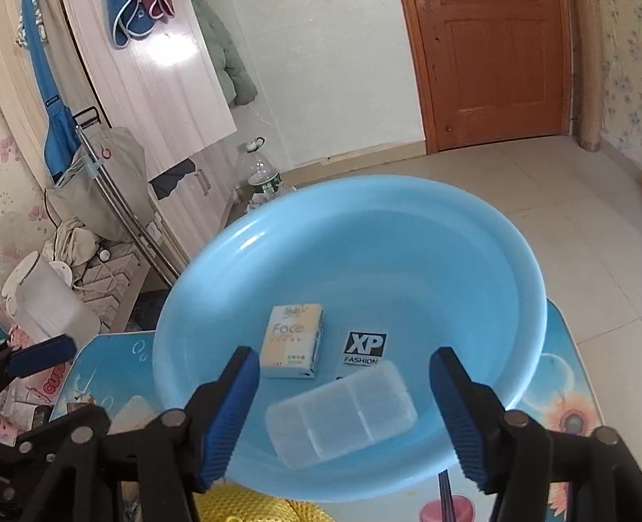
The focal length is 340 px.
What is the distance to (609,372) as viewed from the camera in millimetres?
575

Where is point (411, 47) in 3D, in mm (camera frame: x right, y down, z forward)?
(376, -929, 1192)

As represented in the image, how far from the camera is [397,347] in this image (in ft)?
0.825

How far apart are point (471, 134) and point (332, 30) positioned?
0.834m

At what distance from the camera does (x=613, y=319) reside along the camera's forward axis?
0.665 metres

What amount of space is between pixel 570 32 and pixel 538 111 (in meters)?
0.495

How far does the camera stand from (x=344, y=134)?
149.3cm

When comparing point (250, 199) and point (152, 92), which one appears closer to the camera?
point (152, 92)

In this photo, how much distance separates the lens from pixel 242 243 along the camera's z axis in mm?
284

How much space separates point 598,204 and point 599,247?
272mm

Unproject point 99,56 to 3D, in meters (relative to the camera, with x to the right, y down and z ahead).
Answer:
(-0.602, -0.537, 0.617)

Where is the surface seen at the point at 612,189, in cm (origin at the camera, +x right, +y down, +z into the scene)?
(124.4, -31.4, 100.4)

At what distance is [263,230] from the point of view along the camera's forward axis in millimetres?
291

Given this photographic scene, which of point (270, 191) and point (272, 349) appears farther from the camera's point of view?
point (270, 191)

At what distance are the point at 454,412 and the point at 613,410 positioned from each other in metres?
0.846

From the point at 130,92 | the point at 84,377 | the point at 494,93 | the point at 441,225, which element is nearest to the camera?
the point at 441,225

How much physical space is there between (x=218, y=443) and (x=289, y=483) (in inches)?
2.55

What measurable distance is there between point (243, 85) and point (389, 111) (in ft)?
2.186

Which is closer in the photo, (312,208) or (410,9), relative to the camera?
(312,208)

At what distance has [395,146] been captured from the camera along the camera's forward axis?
1.516 m

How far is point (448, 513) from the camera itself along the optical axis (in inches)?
6.01

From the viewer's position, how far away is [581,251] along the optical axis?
867 millimetres

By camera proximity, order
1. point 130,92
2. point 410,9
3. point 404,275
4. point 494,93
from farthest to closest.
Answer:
point 494,93 > point 410,9 > point 130,92 > point 404,275
